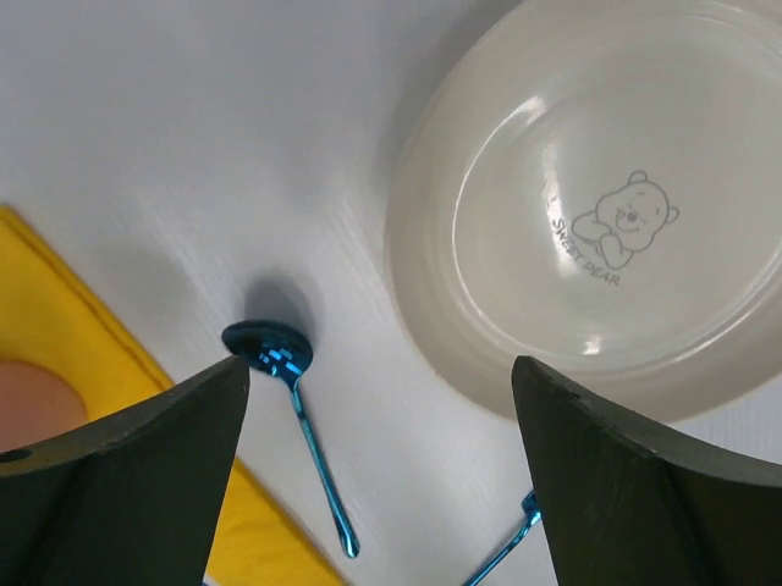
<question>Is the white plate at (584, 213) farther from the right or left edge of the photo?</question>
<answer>Left.</answer>
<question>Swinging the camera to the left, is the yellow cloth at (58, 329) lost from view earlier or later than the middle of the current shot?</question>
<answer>Later.</answer>
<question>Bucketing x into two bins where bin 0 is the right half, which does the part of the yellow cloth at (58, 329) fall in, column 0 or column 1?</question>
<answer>Column 1.</answer>
